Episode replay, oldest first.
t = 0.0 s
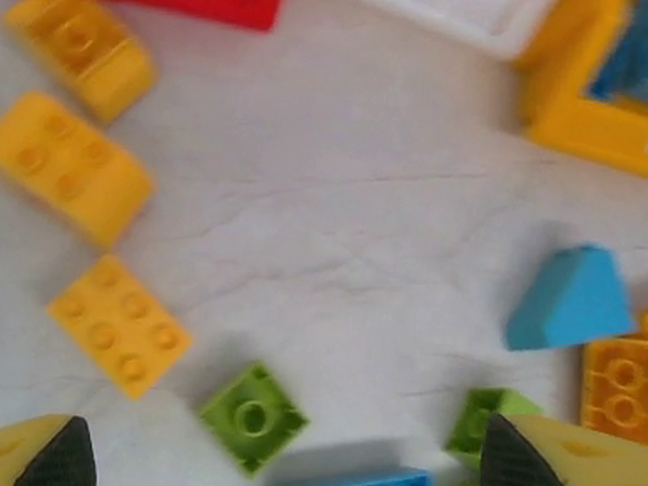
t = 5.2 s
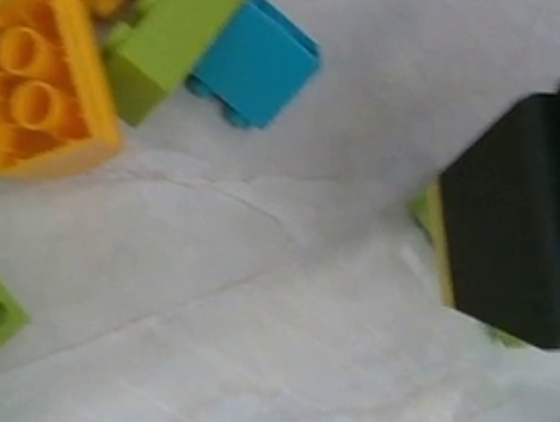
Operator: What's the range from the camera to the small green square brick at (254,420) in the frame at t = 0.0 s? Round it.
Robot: ~25 centimeters
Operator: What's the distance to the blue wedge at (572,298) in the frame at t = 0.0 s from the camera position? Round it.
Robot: ~30 centimeters
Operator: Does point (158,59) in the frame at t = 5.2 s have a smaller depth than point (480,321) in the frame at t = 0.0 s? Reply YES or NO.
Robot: YES
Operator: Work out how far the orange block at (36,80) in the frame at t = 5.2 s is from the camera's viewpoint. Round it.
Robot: ~22 centimeters
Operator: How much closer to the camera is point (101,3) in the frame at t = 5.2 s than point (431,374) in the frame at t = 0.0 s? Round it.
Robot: 6 centimeters
